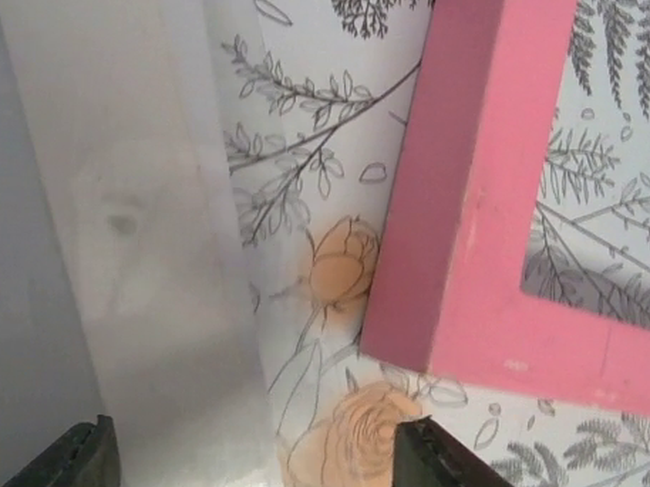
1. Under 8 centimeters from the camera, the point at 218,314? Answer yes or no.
no
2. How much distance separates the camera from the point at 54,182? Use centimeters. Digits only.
9.1
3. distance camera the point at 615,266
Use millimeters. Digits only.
178
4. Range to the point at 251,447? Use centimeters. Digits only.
11.6
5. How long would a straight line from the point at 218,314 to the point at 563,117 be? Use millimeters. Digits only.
106
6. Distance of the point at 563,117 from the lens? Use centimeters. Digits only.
16.3
